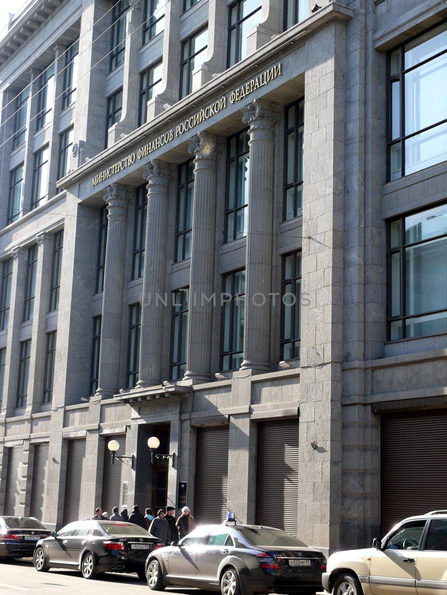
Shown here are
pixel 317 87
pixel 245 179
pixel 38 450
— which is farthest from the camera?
pixel 38 450

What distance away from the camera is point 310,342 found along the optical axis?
24.6 metres

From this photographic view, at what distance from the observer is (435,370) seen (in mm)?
21312

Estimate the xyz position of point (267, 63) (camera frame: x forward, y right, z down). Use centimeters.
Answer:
(2889, 150, -803)

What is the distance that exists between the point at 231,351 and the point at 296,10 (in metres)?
12.4

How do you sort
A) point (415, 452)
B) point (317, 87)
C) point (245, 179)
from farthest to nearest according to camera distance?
point (245, 179) → point (317, 87) → point (415, 452)

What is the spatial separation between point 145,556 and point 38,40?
123 ft

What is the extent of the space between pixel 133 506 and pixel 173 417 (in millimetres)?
3485

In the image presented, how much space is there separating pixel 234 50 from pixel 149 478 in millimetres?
17114

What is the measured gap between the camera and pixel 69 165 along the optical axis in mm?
44406

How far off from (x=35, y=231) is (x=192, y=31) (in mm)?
16369

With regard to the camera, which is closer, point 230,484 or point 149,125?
point 230,484

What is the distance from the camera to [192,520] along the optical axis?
26.0m

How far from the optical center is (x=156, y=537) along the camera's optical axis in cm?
2259

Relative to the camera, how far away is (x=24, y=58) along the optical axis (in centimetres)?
5241

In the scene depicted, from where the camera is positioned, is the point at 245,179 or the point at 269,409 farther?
the point at 245,179

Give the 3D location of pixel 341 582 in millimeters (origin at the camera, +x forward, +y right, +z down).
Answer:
(15375, 2157, 5213)

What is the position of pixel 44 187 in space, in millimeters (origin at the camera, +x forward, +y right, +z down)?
(48281, -10227, -6303)

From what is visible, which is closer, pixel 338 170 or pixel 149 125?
pixel 338 170

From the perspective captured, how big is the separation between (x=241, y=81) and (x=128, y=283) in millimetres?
11404

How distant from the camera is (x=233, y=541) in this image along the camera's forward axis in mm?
17797

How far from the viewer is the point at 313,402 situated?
2406 cm

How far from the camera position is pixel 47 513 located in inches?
1537
